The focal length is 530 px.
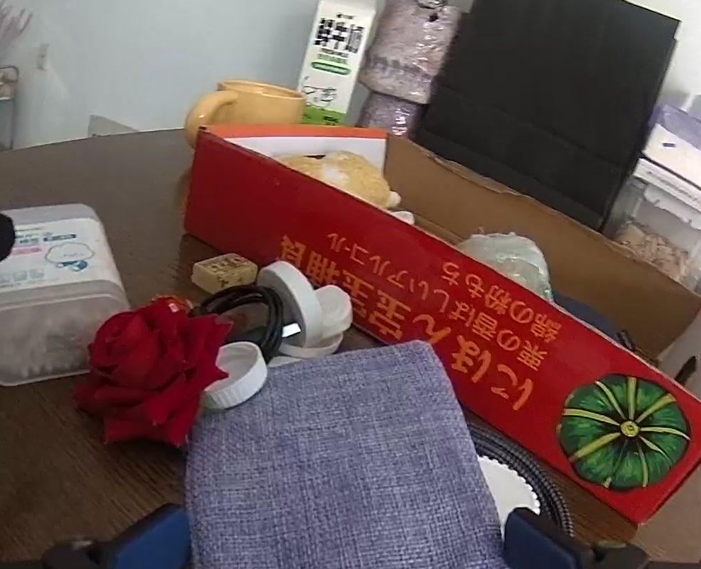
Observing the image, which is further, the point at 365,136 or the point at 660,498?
the point at 365,136

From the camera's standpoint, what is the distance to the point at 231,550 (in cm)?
12.5

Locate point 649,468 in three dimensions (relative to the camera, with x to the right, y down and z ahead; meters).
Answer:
(0.133, 0.075, 0.195)

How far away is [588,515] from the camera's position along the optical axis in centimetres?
20.2

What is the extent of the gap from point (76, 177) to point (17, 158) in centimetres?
8.9

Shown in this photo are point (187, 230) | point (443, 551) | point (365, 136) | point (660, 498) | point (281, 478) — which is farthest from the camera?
point (365, 136)

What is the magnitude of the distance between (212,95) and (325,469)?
0.425m

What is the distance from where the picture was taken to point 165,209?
36.8 centimetres

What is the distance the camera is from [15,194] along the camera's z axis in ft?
1.121

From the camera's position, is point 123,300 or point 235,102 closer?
point 123,300

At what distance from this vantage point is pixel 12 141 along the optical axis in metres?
1.541

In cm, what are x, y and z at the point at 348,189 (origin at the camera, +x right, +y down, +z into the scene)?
(-0.1, -6.4, 34.6)

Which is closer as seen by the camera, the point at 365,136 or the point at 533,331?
the point at 533,331

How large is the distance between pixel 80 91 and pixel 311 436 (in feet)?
4.810

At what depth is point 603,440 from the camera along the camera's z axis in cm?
20.7

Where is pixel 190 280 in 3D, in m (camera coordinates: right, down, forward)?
(-0.088, -0.004, 0.283)

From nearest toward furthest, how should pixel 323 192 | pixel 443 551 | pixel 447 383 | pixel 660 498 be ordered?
pixel 443 551 < pixel 447 383 < pixel 660 498 < pixel 323 192

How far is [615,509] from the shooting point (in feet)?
0.681

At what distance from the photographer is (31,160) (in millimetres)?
416

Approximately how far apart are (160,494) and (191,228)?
0.212 metres

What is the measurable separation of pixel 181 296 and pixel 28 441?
0.123m

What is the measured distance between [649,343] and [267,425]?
1.150 ft

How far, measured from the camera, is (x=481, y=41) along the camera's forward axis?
0.599m
